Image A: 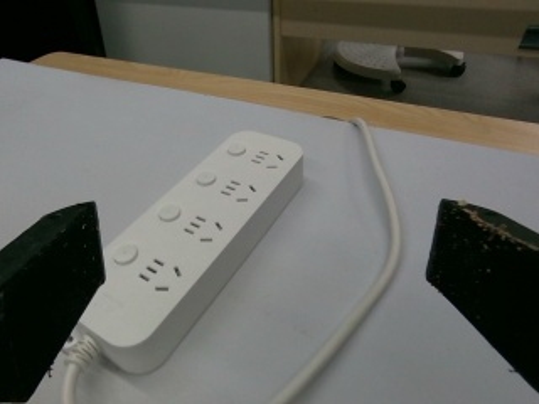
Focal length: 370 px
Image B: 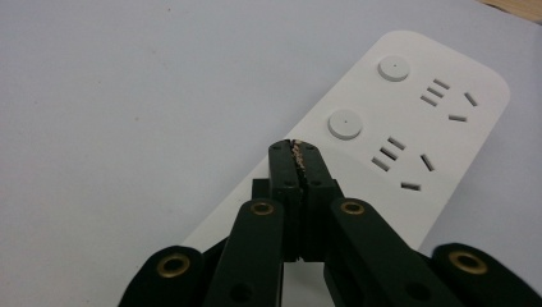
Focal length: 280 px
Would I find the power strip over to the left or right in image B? Right.
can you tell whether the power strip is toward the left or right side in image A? Left.
